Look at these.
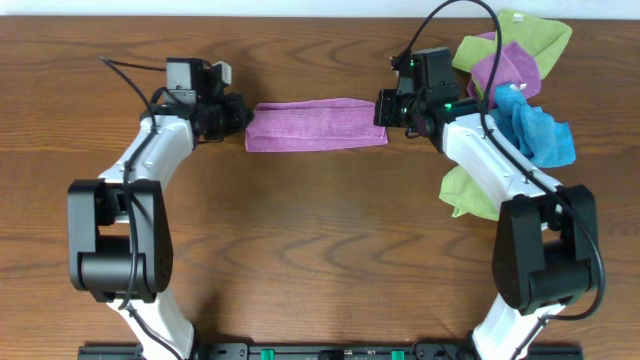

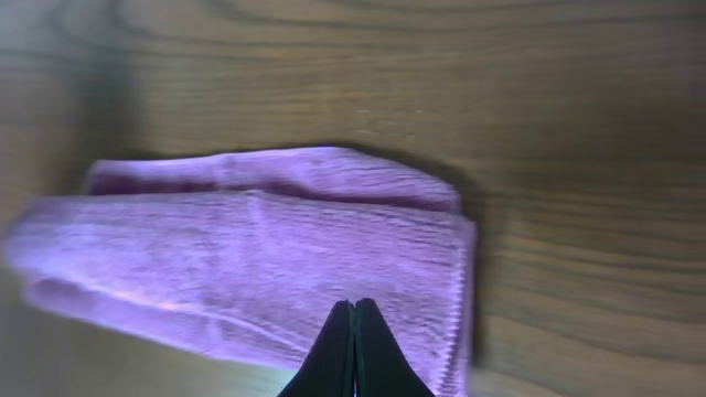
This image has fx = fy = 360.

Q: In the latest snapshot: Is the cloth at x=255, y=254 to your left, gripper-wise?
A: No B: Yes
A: B
